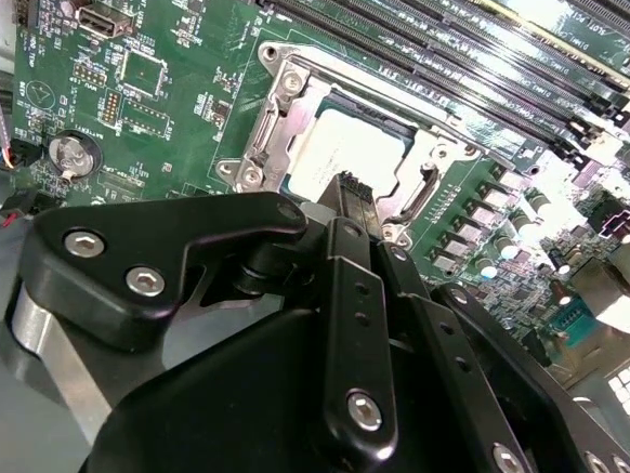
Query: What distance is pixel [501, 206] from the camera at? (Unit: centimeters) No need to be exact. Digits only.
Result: 19
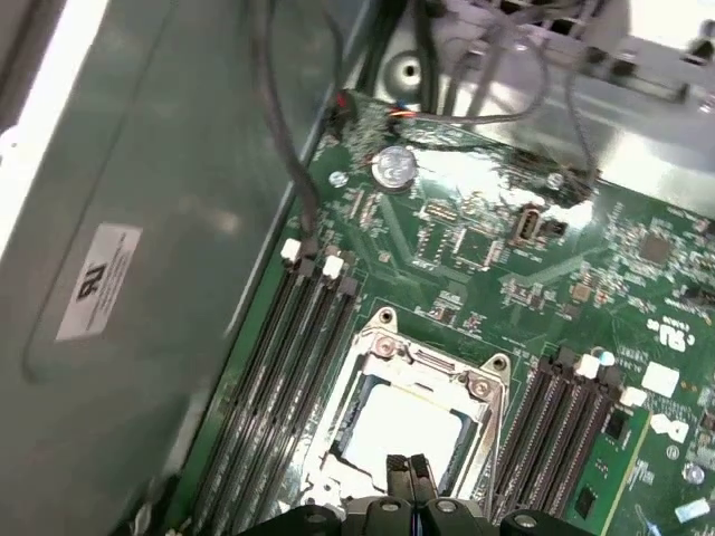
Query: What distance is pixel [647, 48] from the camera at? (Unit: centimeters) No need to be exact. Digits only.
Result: 12
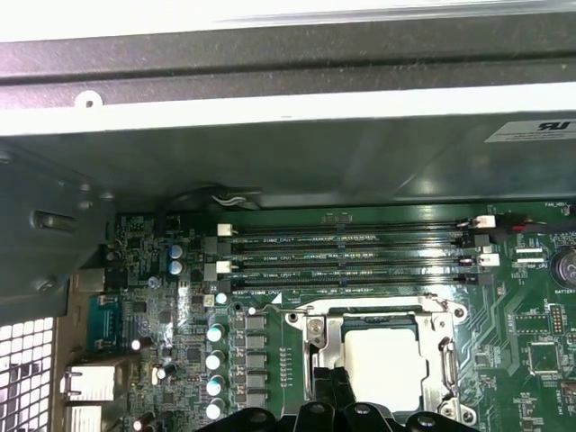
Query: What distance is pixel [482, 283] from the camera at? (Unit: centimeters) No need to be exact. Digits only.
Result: 18
